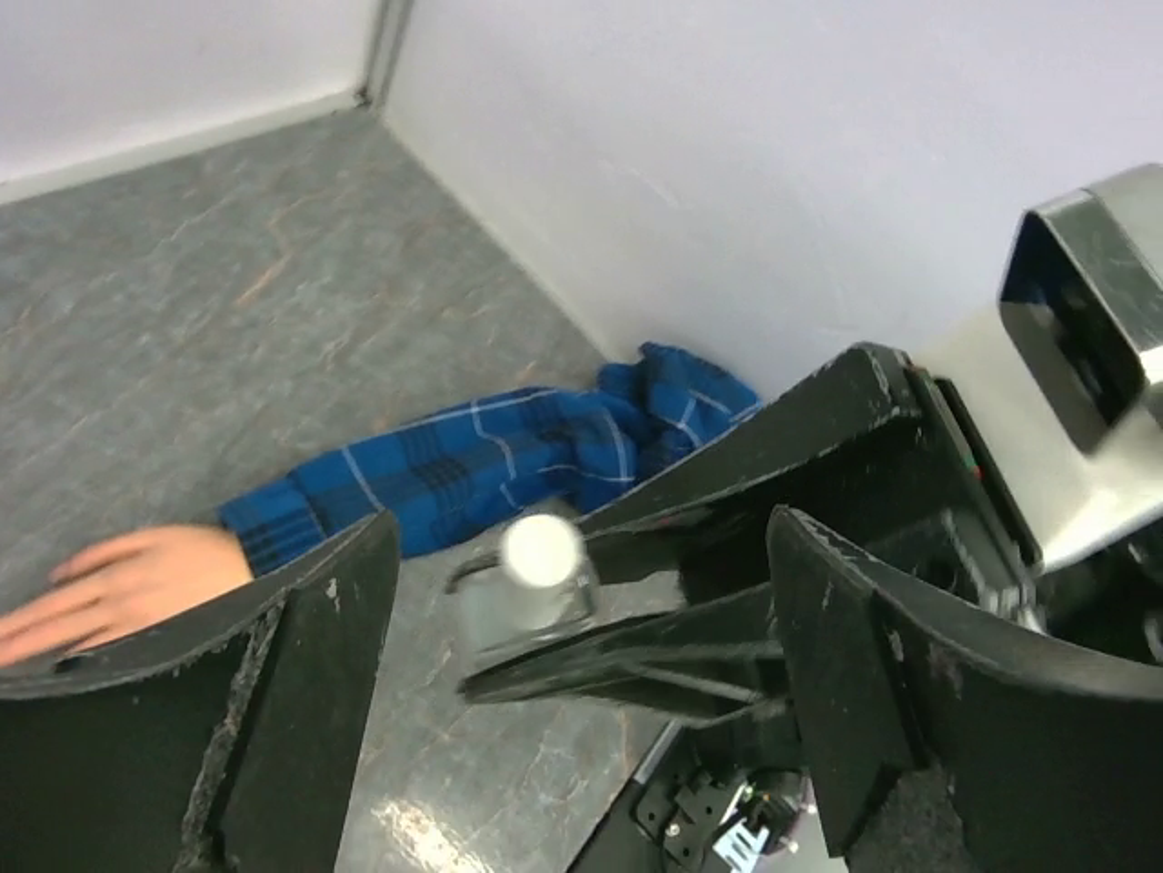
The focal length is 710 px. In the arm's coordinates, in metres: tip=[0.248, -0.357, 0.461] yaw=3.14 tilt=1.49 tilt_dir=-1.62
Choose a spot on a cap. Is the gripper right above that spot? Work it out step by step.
Cap: pixel (540, 548)
Where the gripper would land: (584, 527)
Error right in the picture ≈ -0.008 m
Error up in the picture ≈ -0.005 m
Picture right, in the arm's axes = (cos(yaw), sin(yaw)) = (cos(3.14), sin(3.14)) = (-1.000, 0.002)
Picture up, in the arm's axes = (-sin(yaw), cos(yaw)) = (-0.002, -1.000)
Move = error right × picture right + error up × picture up = -0.008 × (-1.000, 0.002) + (-0.005) × (-0.002, -1.000) = (0.008, 0.005) m
Goal = tip + move = (0.248, -0.357) + (0.008, 0.005) = (0.256, -0.352) m
Distance to move = √(0.008² + 0.005²) = 0.009 m
Lined up (within 0.02 m)? 0.009 < 0.02, so yes
